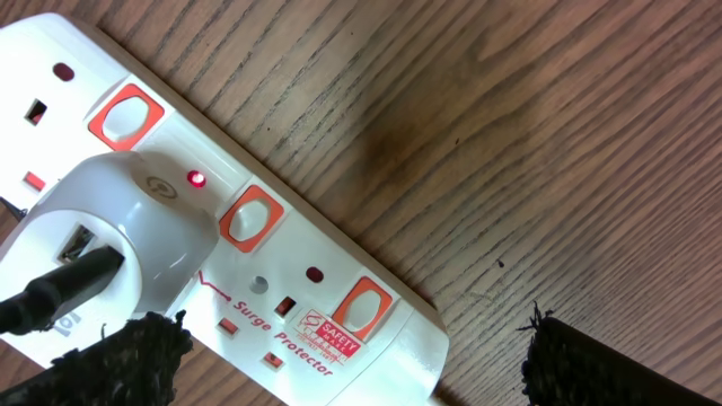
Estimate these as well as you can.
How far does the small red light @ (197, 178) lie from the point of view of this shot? 13.0 cm
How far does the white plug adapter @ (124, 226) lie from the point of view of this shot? 9.8 cm
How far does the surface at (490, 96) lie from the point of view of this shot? 14.6 cm
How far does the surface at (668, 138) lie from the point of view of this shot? 14.9 cm
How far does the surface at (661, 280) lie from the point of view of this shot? 16.4 cm
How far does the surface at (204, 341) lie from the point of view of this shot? 14.5 cm
